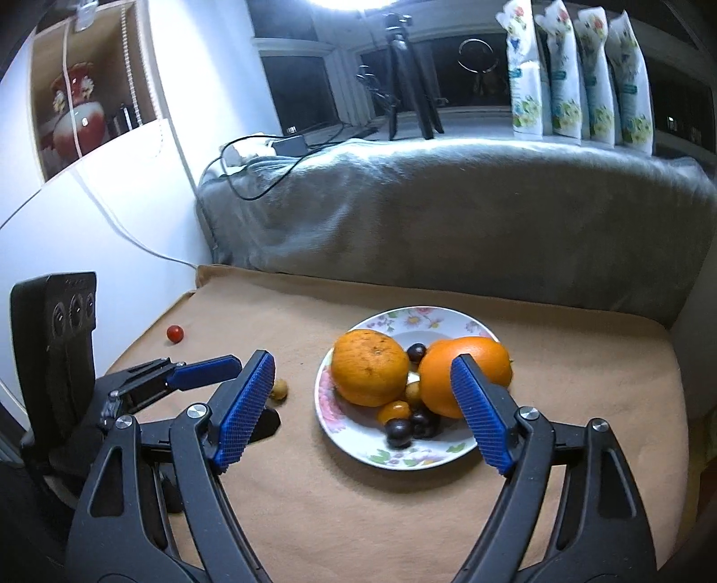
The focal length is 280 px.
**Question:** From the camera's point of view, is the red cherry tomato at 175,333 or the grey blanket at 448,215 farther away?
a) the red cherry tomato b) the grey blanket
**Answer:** a

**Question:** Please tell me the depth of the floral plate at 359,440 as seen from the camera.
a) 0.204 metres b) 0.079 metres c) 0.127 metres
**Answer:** a

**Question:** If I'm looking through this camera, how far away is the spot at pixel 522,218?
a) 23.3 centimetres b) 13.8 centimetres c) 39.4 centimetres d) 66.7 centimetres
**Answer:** a

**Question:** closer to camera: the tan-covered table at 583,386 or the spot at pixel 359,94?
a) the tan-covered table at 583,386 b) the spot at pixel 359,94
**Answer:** a

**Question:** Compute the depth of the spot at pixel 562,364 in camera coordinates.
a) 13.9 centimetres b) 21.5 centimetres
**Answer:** b

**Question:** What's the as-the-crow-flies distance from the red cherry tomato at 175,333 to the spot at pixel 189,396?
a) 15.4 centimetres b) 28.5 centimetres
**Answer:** a

